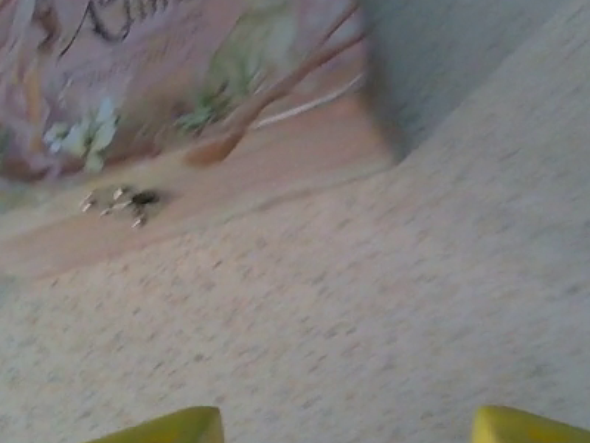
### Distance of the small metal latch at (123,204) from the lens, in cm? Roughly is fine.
26

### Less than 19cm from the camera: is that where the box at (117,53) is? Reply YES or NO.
NO

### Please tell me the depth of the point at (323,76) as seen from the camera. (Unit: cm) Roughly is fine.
21

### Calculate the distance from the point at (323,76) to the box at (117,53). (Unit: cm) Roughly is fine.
10

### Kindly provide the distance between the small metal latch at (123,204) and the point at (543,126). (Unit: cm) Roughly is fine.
19

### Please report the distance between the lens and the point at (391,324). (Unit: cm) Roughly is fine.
27

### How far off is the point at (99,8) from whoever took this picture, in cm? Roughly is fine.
26

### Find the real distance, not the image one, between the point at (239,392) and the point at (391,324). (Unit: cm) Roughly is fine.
8

